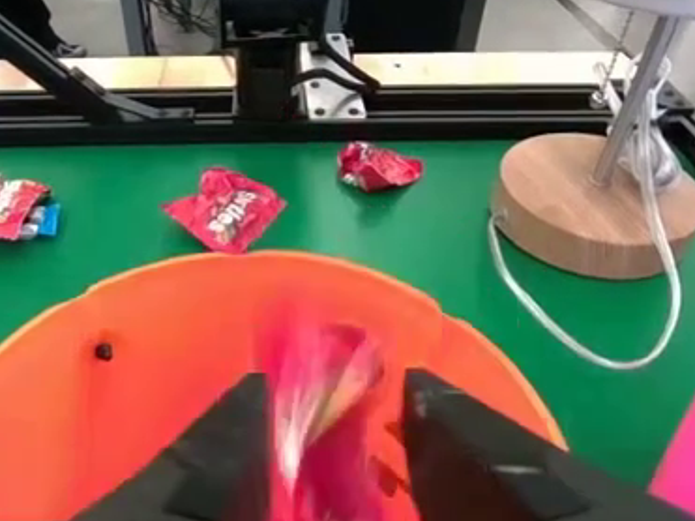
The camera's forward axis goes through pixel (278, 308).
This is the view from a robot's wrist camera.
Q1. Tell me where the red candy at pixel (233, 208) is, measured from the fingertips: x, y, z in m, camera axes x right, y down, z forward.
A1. (-0.040, -0.084, 0.328)

